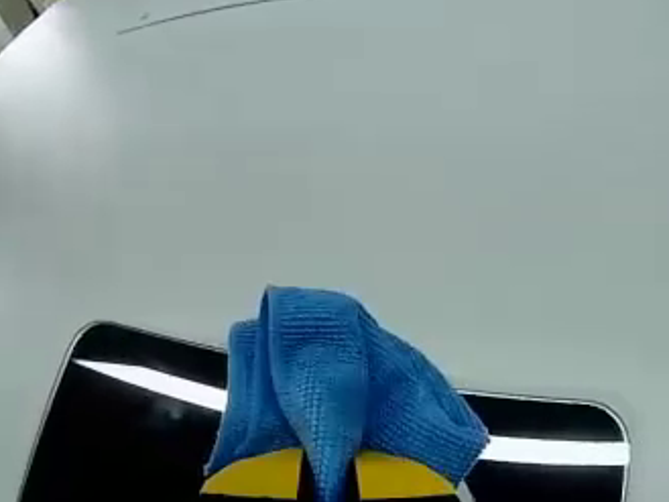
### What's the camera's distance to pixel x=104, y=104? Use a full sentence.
Measured from the camera, pixel x=104, y=104 is 306 mm away.

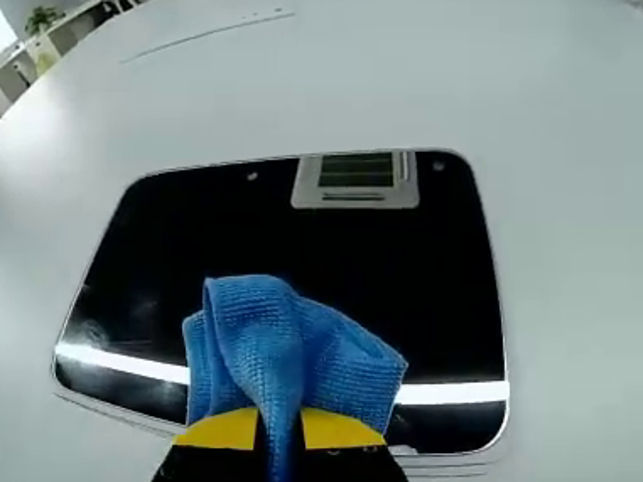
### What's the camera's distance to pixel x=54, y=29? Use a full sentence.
Measured from the camera, pixel x=54, y=29 is 2487 mm away.

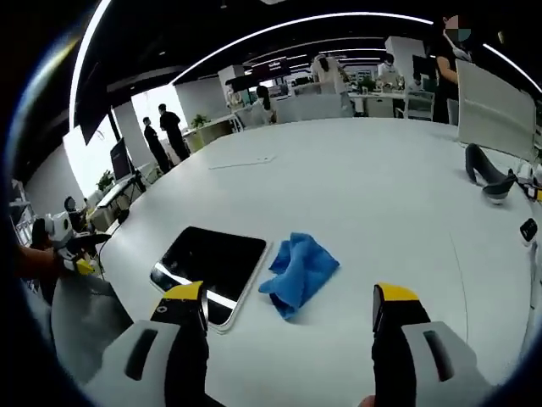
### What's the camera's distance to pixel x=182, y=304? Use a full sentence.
Measured from the camera, pixel x=182, y=304 is 71 mm away.

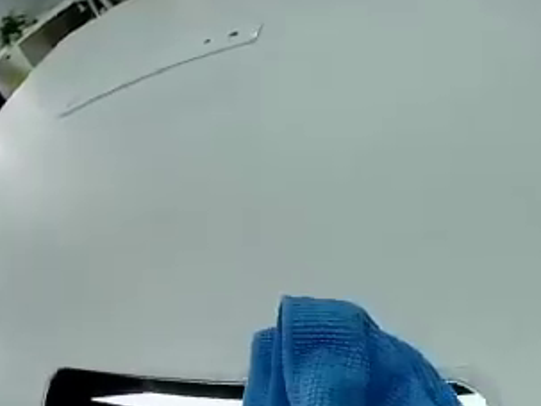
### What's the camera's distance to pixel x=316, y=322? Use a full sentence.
Measured from the camera, pixel x=316, y=322 is 108 mm away.

